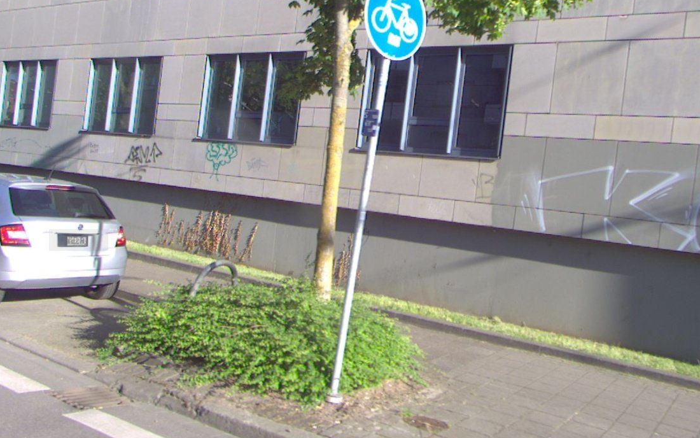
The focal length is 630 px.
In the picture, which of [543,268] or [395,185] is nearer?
[543,268]

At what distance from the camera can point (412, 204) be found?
9.85 m

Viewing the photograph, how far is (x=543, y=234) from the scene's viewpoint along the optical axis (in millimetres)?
8774

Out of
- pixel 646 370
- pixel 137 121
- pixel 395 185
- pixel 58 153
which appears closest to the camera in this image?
pixel 646 370

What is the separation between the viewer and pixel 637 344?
8005mm

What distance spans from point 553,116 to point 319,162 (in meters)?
4.12

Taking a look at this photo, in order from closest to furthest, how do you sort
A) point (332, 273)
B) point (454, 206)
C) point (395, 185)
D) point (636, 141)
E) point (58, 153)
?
1. point (332, 273)
2. point (636, 141)
3. point (454, 206)
4. point (395, 185)
5. point (58, 153)

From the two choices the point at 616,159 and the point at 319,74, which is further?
the point at 616,159

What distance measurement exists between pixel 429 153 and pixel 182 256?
512 centimetres

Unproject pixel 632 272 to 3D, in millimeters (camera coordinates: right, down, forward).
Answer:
(3740, 676, 8082)

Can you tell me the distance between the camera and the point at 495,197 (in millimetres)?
9074

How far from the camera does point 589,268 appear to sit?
27.6ft

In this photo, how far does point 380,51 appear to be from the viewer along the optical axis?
4.74m

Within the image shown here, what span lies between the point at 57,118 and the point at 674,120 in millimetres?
13723

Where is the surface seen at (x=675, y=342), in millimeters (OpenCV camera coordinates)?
(4143, 1507, 7756)

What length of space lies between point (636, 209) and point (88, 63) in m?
12.5

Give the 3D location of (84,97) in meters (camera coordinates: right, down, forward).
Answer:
(-6.15, -2.72, 15.04)

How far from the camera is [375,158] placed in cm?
1029

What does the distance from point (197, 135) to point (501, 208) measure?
6.62 meters

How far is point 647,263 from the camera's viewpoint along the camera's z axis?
8008 millimetres

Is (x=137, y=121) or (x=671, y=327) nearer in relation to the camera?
(x=671, y=327)

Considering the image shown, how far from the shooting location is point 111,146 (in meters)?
14.3

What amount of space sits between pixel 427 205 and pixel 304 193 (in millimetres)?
2473
